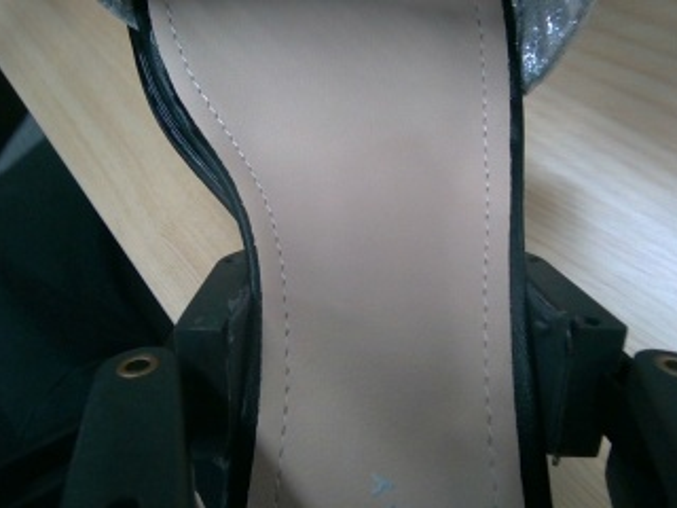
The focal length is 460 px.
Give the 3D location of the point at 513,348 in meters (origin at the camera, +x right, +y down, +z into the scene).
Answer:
(0.032, 0.017, 0.083)

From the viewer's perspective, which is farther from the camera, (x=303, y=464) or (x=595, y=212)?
(x=595, y=212)

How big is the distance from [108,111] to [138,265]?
107mm

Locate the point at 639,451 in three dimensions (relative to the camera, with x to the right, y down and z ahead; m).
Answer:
(0.041, 0.027, 0.063)

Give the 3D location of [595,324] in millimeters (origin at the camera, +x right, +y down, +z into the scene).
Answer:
(41, 11, 73)

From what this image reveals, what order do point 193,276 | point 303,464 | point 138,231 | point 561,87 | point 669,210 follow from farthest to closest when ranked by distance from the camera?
point 138,231 → point 193,276 → point 561,87 → point 669,210 → point 303,464

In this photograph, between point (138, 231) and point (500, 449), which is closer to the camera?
point (500, 449)

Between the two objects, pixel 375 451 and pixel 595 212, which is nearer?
pixel 375 451

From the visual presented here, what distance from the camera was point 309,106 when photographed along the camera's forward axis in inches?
3.48

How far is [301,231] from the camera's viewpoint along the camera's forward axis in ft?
0.29

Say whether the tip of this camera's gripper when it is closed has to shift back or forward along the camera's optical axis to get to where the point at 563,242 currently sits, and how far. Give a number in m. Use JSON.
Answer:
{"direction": "forward", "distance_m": 0.042}

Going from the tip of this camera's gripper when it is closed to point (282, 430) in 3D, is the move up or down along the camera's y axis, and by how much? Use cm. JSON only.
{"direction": "down", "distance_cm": 2.4}

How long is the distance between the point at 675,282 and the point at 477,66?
0.330 feet

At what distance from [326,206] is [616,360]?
0.179 feet

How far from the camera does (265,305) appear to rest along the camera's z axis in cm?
8.5

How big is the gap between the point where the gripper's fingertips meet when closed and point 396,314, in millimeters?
28

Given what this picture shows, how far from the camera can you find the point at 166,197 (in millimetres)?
239

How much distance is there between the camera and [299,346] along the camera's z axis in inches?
3.30

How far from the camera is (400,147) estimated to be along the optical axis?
8.8 centimetres

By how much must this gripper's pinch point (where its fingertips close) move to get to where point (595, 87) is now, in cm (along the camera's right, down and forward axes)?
(8.2, -6.5, 4.8)

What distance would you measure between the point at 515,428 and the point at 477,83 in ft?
0.21

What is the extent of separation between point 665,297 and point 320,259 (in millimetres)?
115

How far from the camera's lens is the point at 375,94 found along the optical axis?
0.289ft

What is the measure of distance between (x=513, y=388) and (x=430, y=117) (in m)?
0.05

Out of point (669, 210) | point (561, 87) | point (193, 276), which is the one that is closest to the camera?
point (669, 210)

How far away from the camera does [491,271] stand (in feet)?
0.28

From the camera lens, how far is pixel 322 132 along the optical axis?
0.09 metres
